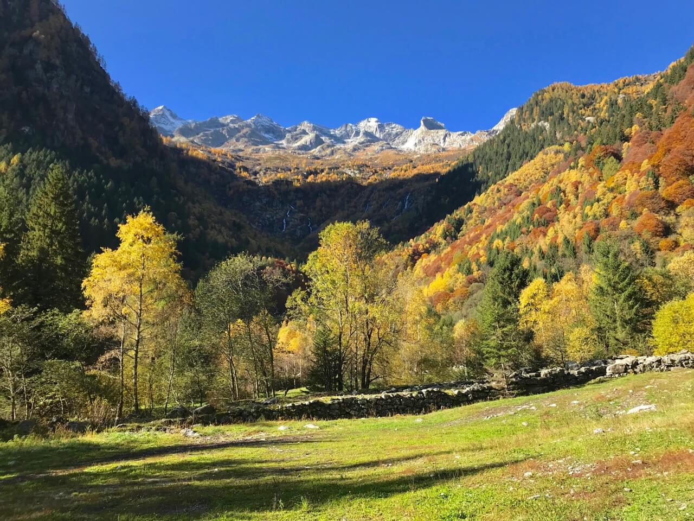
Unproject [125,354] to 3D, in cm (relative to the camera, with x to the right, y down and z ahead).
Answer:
(-1567, 666, 2581)

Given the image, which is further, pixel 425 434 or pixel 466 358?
pixel 466 358

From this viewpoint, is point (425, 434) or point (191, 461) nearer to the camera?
point (191, 461)

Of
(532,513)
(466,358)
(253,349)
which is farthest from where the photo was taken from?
(466,358)

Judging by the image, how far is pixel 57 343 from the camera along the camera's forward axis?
1017 inches

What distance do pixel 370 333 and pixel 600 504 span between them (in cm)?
2637

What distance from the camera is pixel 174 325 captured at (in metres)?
33.9

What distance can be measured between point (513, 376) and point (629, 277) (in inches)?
1228

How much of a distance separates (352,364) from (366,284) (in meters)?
8.07

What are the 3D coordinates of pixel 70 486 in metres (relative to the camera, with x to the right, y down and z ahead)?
(-7.16, 5.85, 9.45)

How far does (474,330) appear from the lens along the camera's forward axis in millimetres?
64500

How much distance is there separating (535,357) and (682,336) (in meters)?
18.2

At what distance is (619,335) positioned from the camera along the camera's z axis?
46250 mm

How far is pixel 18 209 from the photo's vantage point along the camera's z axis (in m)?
71.5

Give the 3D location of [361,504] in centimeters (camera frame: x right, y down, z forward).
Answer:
(28, 453, 677)

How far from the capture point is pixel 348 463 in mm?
10492

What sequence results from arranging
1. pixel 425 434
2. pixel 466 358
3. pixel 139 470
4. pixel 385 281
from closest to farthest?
1. pixel 139 470
2. pixel 425 434
3. pixel 385 281
4. pixel 466 358

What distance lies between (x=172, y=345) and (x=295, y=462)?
1048 inches

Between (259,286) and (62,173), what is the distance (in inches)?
1695

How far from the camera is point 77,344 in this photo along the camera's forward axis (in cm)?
2700

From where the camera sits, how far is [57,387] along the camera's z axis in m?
20.7

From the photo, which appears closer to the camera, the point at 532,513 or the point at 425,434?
the point at 532,513

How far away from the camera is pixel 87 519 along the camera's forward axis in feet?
22.2
